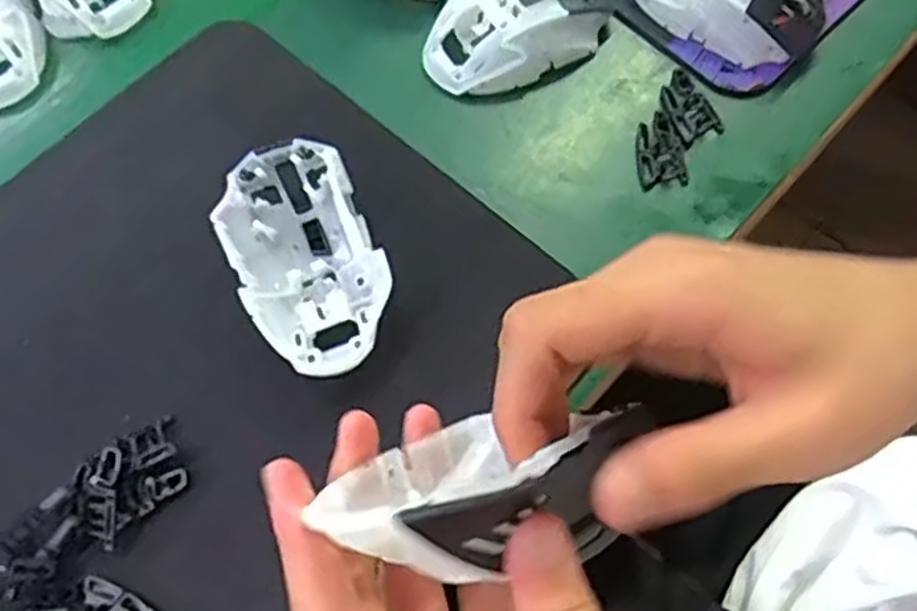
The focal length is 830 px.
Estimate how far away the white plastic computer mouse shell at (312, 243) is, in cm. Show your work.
Edge pixels: (252, 150), (354, 369)
Actual span ~ 11.9 cm
Span in pixels = sqrt((354 - 252)**2 + (369 - 150)**2) = 242 px
Distance from the camera = focal length * actual span / span in pixels = 830 * 11.9 / 242 = 40.8 cm
